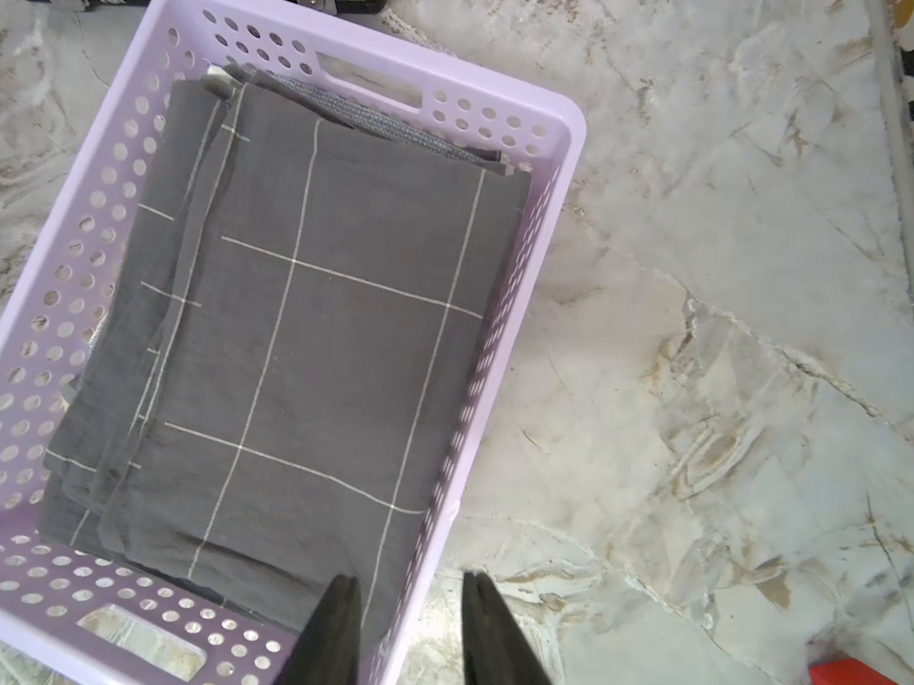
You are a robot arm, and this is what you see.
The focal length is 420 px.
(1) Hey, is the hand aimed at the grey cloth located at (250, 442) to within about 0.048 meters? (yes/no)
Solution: no
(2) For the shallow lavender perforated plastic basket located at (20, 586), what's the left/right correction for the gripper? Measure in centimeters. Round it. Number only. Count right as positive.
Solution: -19
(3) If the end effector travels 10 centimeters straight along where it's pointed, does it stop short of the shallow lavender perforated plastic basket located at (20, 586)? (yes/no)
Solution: no
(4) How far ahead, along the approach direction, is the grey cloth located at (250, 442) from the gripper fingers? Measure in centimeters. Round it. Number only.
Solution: 12
